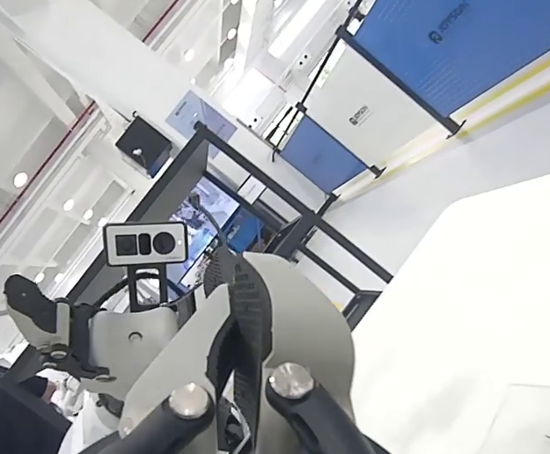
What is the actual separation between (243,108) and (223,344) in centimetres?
463.3

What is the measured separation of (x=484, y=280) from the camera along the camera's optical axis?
0.490 metres

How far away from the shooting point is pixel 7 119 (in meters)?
3.586

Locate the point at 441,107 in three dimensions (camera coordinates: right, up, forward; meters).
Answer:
(0.781, 0.567, 2.076)

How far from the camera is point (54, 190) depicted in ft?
13.679

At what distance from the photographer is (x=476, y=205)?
640 millimetres

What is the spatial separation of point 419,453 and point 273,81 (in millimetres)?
4427

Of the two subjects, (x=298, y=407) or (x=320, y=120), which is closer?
(x=298, y=407)

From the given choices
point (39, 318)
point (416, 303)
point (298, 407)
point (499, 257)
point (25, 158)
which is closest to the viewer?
point (298, 407)

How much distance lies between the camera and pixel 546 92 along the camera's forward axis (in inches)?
71.22

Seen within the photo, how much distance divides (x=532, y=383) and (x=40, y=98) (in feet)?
13.416

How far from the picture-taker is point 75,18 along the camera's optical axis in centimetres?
253.7

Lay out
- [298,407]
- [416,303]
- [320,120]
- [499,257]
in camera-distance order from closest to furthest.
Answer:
[298,407]
[499,257]
[416,303]
[320,120]

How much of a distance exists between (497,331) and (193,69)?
4589mm

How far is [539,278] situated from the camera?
41.2 centimetres

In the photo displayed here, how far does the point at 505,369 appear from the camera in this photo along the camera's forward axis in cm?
37.0

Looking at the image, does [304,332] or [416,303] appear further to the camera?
[416,303]

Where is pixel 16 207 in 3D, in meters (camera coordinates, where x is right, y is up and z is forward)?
(-2.526, 0.206, 4.075)

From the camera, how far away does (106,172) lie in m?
4.617

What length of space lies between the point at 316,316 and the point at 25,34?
3.099 meters

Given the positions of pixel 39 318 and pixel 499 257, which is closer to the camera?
pixel 39 318

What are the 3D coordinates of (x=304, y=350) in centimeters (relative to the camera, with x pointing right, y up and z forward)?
(0.6, -2.6, 9.0)

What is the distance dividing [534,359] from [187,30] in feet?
15.287
